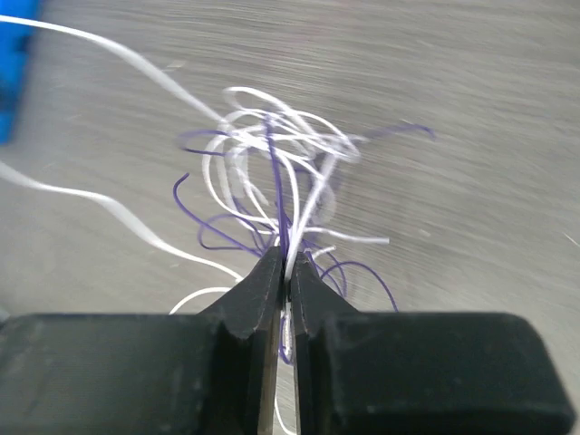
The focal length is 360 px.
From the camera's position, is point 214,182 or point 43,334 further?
point 214,182

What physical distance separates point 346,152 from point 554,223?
0.161m

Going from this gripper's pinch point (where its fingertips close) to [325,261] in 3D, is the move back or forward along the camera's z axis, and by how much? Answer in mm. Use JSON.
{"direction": "forward", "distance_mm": 160}

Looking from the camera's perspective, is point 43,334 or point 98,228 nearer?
point 43,334

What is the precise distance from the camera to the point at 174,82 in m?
0.381

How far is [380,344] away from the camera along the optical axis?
1.29 inches

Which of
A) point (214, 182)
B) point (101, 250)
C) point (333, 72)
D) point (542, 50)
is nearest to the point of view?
point (542, 50)

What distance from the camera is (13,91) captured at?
0.469 m

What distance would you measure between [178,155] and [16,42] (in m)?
0.295

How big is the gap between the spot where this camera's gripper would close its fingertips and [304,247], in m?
0.169

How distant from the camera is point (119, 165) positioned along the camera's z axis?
0.408 meters

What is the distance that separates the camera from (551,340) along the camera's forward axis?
0.244 m

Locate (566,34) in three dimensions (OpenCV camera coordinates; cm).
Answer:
(19.4, -12.8, 24.8)

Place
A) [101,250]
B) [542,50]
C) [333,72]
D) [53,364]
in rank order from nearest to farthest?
1. [53,364]
2. [542,50]
3. [333,72]
4. [101,250]

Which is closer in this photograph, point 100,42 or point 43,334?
point 43,334

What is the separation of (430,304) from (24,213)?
1.678ft

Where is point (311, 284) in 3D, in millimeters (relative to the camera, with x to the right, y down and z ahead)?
(6, 19, 102)

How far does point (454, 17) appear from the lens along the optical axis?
276mm

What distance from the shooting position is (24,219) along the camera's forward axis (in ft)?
1.544

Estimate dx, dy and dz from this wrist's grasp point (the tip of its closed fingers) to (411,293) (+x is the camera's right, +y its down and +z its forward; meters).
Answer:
(0.098, 0.042, 0.131)

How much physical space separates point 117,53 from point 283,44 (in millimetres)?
218

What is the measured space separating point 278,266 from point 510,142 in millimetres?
226

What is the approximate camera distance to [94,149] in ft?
1.392

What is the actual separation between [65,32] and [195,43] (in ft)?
0.702

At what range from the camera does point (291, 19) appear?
331 mm

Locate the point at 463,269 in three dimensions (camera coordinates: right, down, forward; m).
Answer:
(0.130, 0.040, 0.267)

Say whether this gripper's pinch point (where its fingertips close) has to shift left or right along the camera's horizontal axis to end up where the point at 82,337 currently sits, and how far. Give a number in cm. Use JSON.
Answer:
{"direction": "left", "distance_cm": 1.7}
